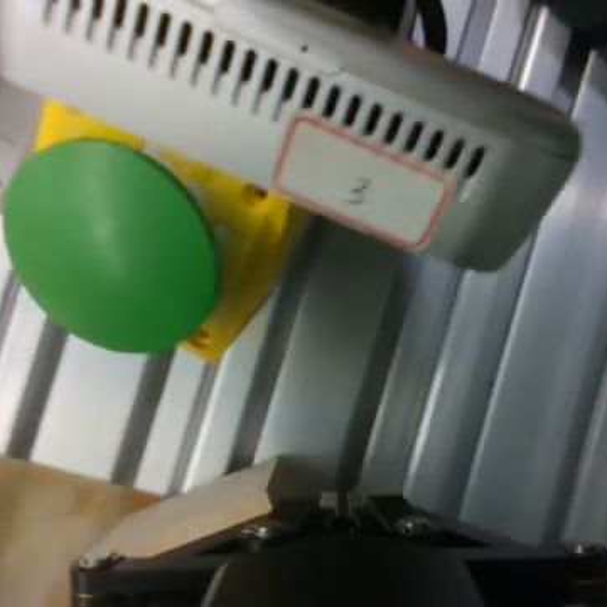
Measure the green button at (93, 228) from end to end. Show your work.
Real span: about 5.9 cm
Opposite edges: (26, 161), (195, 329)
Span in pixels = sqrt((195 - 26)^2 + (329 - 161)^2) = 238 px
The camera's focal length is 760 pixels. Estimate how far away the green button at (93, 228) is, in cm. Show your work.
Depth = focal length * real span / span in pixels = 760 * 5.9 / 238 = 18.8 cm
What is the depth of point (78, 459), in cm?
28.5
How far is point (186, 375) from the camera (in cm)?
28.8
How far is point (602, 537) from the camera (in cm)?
28.8
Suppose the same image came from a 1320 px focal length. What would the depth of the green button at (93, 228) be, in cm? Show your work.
Depth = focal length * real span / span in pixels = 1320 * 5.9 / 238 = 32.7 cm
